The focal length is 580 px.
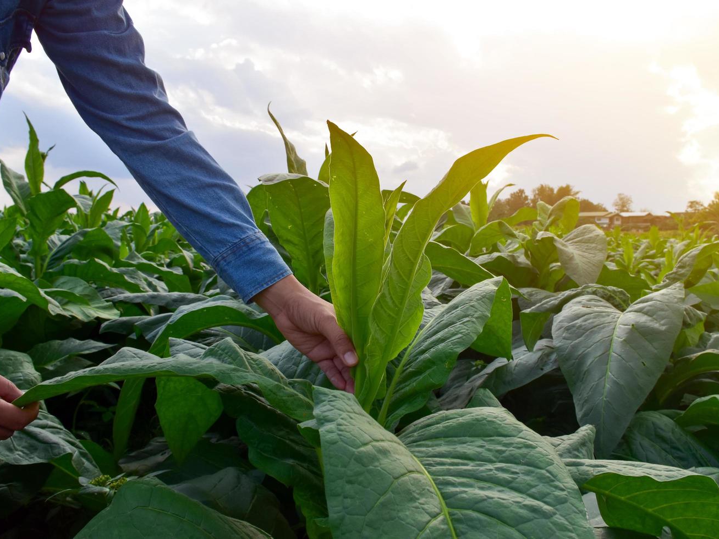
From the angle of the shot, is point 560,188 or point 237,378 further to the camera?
point 560,188

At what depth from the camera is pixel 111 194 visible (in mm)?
3473

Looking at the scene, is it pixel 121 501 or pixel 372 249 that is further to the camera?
pixel 372 249

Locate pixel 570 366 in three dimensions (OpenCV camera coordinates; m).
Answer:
(0.47, 0.21, 1.27)

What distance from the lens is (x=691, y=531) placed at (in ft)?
2.76

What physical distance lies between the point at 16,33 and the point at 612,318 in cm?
188

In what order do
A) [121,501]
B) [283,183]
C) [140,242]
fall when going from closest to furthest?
[121,501] < [283,183] < [140,242]

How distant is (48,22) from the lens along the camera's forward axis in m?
1.71

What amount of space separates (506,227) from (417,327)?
1487 millimetres

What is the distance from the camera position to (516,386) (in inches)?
53.9

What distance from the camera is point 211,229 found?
1.49 meters

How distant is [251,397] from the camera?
3.44 feet

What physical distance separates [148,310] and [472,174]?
5.43 feet

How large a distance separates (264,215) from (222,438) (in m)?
0.92

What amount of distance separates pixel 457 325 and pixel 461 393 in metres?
0.40

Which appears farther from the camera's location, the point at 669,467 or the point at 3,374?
the point at 3,374

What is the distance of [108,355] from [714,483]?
1742 millimetres

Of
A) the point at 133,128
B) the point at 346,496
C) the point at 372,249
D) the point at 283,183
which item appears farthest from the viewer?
the point at 133,128

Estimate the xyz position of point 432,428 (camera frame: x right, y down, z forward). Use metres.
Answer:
(0.11, 0.24, 0.86)

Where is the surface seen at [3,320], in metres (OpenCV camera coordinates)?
(-1.03, 0.15, 1.68)

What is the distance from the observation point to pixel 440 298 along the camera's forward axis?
2047 millimetres

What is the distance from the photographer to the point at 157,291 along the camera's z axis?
2.43 meters

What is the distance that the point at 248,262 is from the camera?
1.40m
